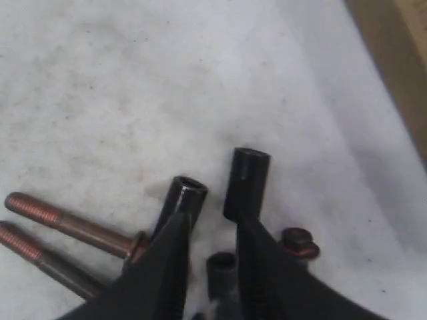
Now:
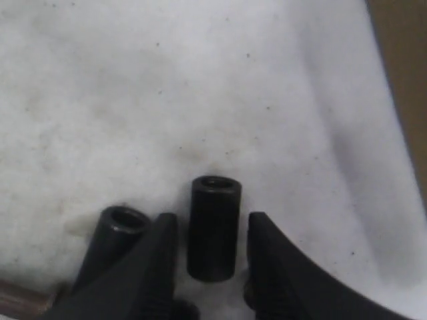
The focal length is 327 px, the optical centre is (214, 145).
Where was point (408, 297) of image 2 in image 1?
out of view
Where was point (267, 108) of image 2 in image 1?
[285, 100]
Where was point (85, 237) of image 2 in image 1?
[158, 198]
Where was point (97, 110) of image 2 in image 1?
[163, 107]
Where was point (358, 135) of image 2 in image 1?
[362, 118]
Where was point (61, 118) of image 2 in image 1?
[141, 114]
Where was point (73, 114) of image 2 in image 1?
[148, 111]
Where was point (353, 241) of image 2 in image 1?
[367, 207]
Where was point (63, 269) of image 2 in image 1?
[142, 222]
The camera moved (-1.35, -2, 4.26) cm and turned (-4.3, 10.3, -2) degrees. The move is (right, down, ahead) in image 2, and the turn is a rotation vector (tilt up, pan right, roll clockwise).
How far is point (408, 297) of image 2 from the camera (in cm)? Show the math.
In image 1: out of view, so can't triangulate
Estimated depth: about 15.4 cm
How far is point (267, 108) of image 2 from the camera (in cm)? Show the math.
In image 1: (285, 100)
Lens distortion: small
Corrected for the turn = (285, 100) rotated by (4.3, -10.3, 2) degrees = (228, 77)
Disparity in x = 228 - 267 = -39 px
Pixels from centre = 228 - 214 = 14 px
Depth = (focal length * move right - pixels from centre * move ahead) / disparity = (327 * (-1.35) - 14 * 4.26) / (-39) = (-441.45 - 59.64) / (-39) = -501.09 / (-39) = 12.8 cm
